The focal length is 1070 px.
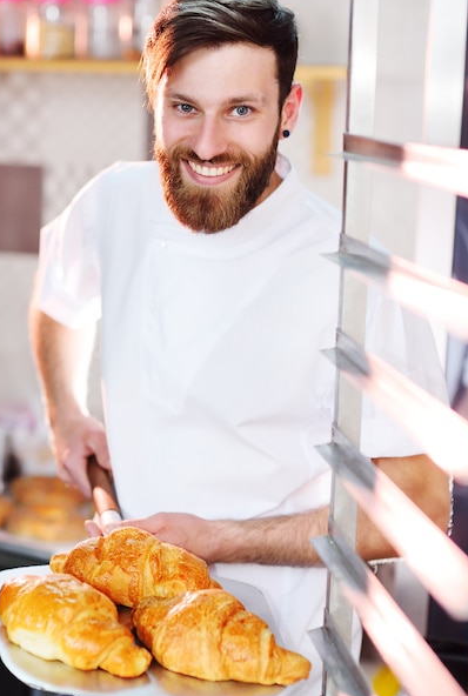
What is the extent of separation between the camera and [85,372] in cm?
213

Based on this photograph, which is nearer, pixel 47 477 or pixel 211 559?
pixel 211 559

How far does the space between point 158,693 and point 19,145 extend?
2956mm

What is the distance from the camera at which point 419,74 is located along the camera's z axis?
2828 millimetres

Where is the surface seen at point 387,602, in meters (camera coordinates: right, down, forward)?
(0.10, 0.17, 0.72)

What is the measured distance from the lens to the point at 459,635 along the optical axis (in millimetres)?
2439

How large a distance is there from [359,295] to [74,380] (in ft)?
4.16

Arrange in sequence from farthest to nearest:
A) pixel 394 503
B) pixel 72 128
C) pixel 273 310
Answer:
pixel 72 128 > pixel 273 310 > pixel 394 503

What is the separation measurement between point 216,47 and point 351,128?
2.08 feet

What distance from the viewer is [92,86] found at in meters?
3.49

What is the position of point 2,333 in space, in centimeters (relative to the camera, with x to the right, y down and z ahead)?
(-80, -5, 371)

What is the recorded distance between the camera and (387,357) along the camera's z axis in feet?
4.53

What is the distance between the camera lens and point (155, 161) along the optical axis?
183cm

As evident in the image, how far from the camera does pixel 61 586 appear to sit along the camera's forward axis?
1.02 m

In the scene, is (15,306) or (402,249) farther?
(15,306)

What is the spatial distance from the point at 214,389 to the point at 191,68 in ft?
1.54

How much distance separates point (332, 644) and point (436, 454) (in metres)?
0.36

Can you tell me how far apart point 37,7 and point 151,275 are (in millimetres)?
1798

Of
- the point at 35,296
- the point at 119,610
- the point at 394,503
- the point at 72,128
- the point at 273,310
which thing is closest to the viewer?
the point at 394,503

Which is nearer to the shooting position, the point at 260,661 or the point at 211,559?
the point at 260,661

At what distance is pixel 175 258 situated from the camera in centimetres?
170

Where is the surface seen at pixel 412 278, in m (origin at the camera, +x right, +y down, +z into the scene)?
(0.11, -0.04, 0.65)

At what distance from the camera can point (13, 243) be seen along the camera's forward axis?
3661 millimetres
